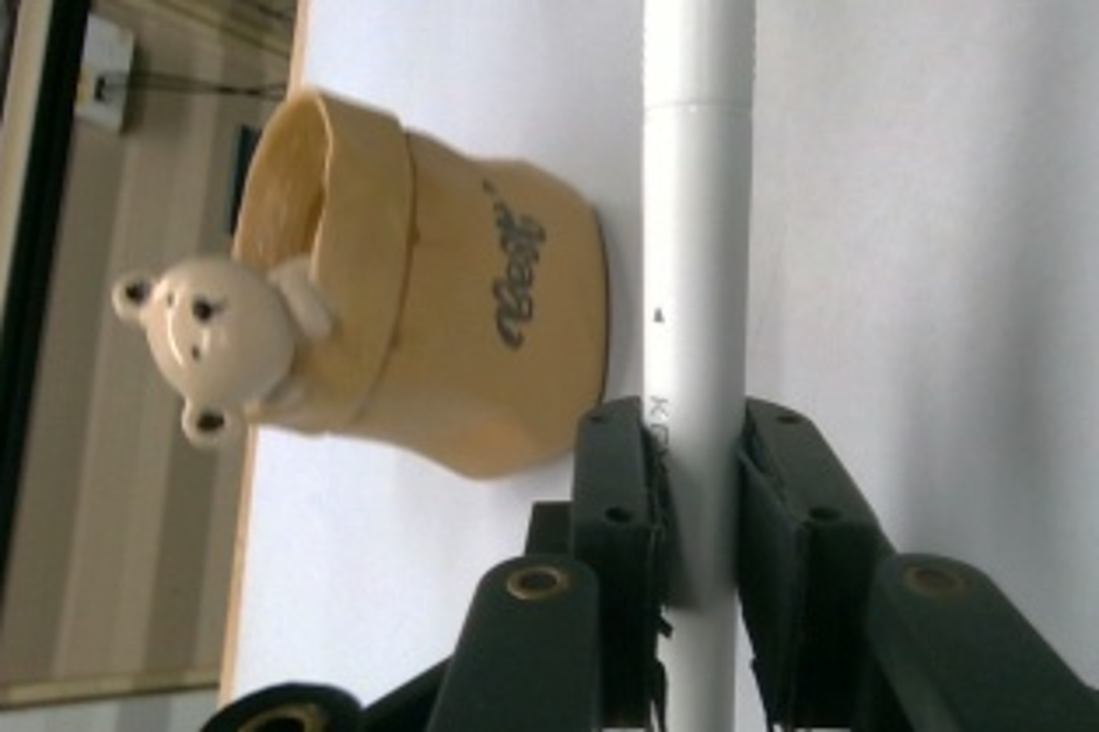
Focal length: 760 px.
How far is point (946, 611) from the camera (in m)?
0.065
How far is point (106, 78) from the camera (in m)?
1.264
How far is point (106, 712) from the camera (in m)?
1.218
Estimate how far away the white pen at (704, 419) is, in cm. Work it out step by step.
Actual size ≈ 1.1 cm
Opposite edges: (646, 418), (740, 421)
Size in pixels = √((740 − 646)² + (421 − 418)²) = 94 px
Distance = focal length × actual size ÷ size in pixels = 760 × 1.1 ÷ 94 = 8.9 cm
